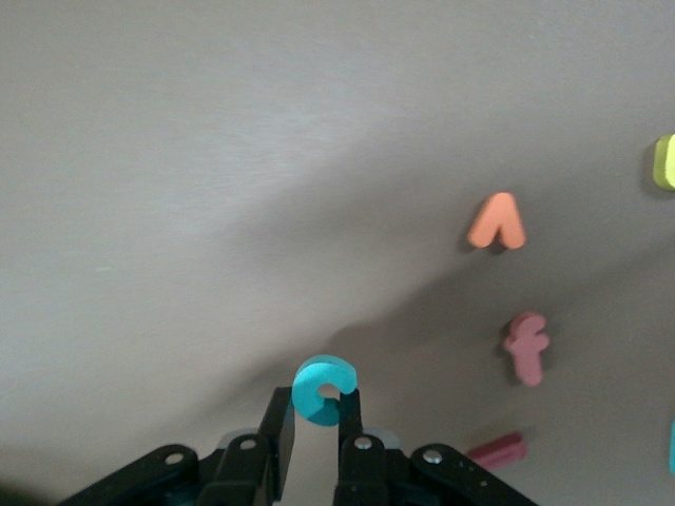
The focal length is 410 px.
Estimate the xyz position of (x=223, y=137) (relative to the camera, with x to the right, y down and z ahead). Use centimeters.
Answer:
(-5.1, -5.3, 17.8)

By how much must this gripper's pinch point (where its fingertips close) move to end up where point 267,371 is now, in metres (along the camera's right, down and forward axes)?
(-0.025, -0.007, 0.032)

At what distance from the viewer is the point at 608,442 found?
20.1cm

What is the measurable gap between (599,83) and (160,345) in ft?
0.75

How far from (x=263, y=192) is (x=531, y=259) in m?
0.12

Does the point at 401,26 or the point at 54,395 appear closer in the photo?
the point at 401,26

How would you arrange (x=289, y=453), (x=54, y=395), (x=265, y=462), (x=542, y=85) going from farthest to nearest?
(x=54, y=395) → (x=542, y=85) → (x=289, y=453) → (x=265, y=462)

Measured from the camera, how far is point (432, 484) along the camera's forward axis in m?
0.10

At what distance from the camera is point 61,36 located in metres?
0.17

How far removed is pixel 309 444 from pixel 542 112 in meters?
0.19

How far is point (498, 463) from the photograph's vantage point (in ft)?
0.65

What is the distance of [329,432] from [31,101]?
0.20 m

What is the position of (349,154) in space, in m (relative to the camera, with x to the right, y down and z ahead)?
(0.004, -0.045, 0.179)

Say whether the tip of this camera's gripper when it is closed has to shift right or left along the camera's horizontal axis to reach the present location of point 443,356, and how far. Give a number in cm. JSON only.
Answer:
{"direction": "right", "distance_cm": 5.9}

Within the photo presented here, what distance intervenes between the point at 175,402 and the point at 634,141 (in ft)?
0.80

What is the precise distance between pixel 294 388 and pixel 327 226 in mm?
72

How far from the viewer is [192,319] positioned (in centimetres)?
19.2

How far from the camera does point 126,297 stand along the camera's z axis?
0.626ft

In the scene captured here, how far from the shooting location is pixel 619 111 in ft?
0.57

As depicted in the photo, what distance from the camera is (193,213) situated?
184 mm

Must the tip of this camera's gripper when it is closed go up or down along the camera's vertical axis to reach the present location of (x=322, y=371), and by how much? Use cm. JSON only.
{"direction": "up", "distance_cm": 2.1}

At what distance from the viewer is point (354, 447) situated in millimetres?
115

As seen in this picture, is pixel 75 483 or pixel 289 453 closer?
pixel 289 453

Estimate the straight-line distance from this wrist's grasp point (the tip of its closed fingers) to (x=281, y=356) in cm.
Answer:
3.9

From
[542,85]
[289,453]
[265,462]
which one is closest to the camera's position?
[265,462]

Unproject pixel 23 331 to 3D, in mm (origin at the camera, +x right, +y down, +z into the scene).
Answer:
(-152, 35, 194)

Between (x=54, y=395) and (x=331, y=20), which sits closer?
(x=331, y=20)
